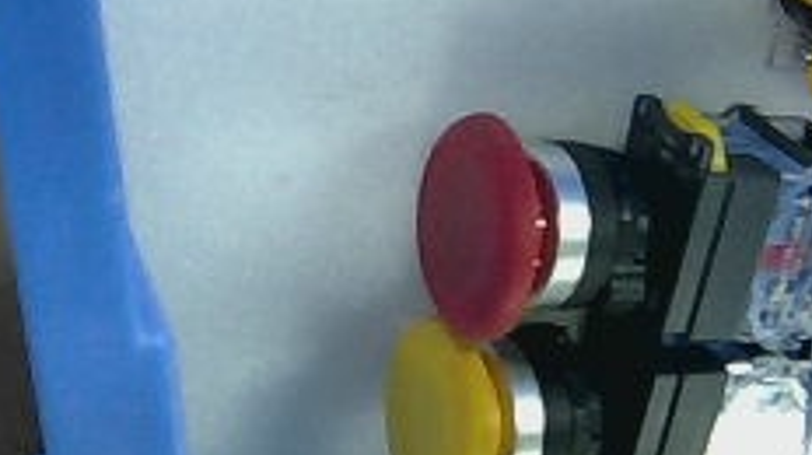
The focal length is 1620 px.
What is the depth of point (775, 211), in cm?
27.0
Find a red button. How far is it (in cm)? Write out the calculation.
Location: (488, 201)
Opposite edges: (486, 113), (486, 337)
Size in pixels = 337 - 113 = 224 px
Real size ≈ 3.8 cm
Depth = focal length · real size / size in pixels = 1620 · 3.8 / 224 = 27.5 cm
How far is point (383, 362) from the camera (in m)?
0.309
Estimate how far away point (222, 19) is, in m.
0.271
